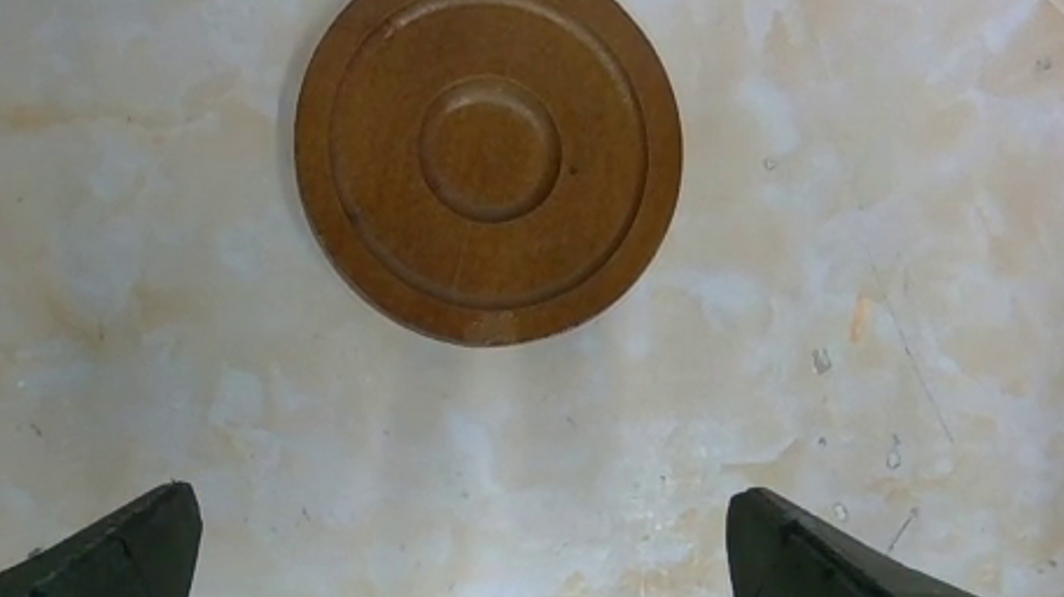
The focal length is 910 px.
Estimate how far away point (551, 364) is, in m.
0.265
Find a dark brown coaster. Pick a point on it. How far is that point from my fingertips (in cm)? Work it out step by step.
Where the fingertips would meet: at (463, 513), depth ≈ 14.9 cm
Dark brown coaster: at (488, 148), depth ≈ 25.6 cm
Forward = object depth - fingertip depth = 25.6 - 14.9 = 10.7 cm
Right of the fingertips ≈ 0.8 cm
Down from the fingertips ≈ -8.9 cm
Distance = sqrt(forward^2 + right^2 + down^2) = sqrt(10.7^2 + 0.8^2 + (-8.9)^2) = 13.9 cm
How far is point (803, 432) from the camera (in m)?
0.278
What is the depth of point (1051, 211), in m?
0.289
